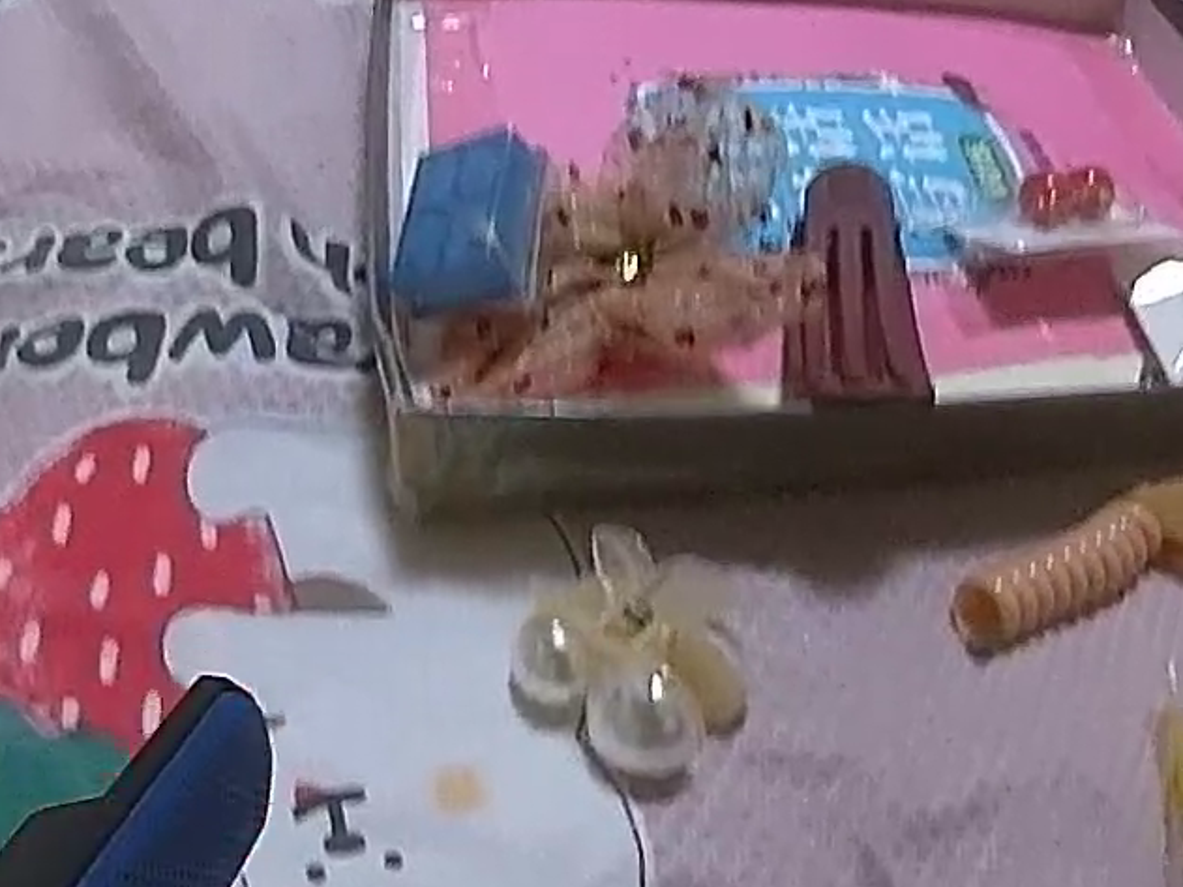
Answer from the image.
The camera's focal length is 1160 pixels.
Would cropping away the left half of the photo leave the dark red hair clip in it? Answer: yes
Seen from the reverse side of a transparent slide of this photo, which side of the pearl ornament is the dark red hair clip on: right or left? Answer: left
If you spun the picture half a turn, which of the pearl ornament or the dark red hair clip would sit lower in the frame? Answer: the dark red hair clip
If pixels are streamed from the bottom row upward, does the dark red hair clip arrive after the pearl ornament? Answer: yes
